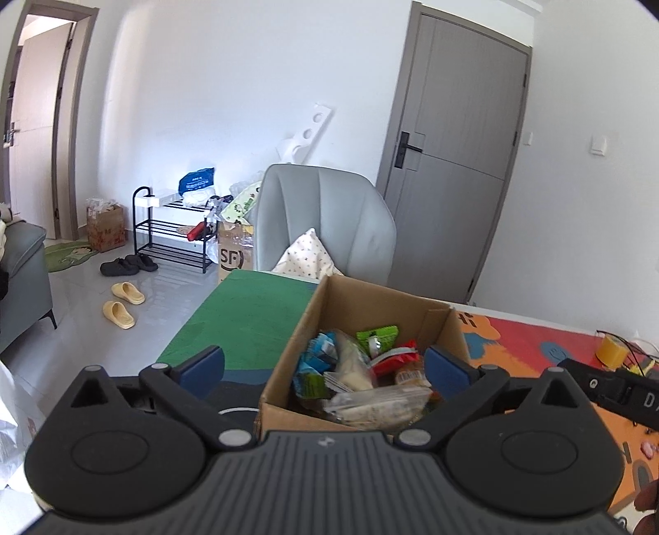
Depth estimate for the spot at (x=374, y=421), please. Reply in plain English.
The spot at (x=374, y=421) sits about 0.2m away.
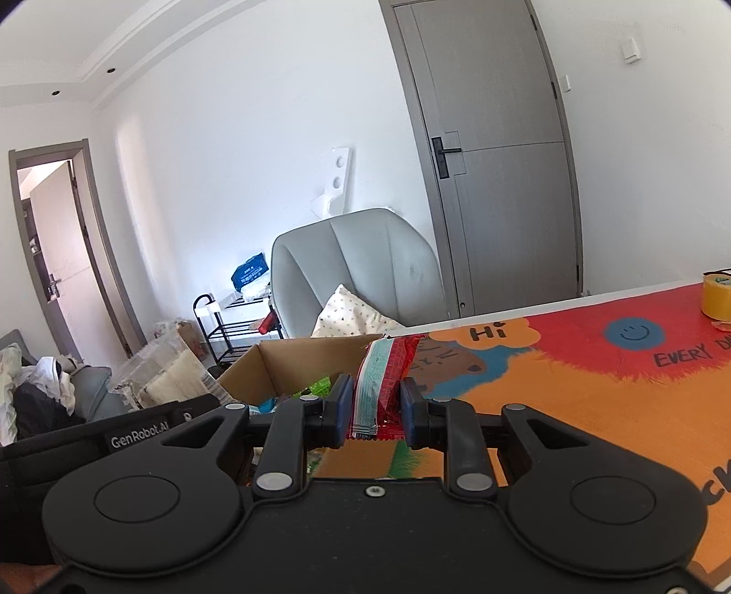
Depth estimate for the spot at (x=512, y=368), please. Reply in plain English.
The spot at (x=512, y=368) sits about 0.4m away.
